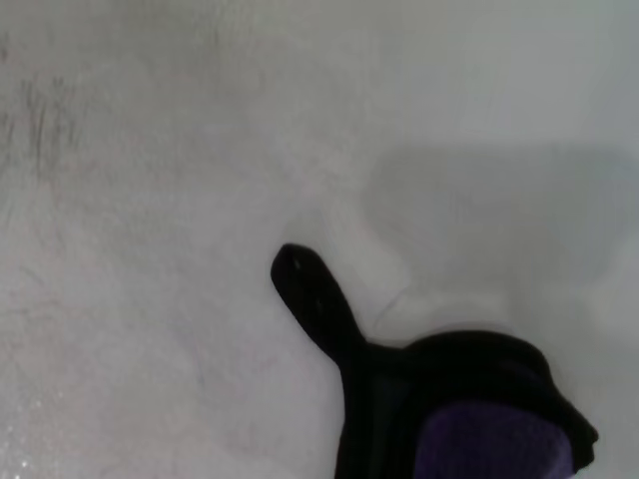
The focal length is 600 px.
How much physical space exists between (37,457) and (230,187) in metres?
0.093

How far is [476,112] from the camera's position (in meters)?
0.207

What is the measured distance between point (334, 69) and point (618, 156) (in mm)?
105

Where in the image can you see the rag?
(489, 443)

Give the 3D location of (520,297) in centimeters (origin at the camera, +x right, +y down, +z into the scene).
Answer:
(6.4, 1.9, 20.0)

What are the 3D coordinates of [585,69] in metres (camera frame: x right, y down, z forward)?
(0.092, -0.061, 0.218)

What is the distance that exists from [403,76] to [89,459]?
152 mm

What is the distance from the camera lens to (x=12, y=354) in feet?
0.554

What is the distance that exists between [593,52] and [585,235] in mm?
67

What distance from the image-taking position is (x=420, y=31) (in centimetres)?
20.7

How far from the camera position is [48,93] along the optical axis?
0.180 meters

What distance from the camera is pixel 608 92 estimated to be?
0.716 feet

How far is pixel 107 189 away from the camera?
0.589 ft

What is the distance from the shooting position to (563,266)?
0.672ft

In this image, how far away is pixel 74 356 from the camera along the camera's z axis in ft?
0.563
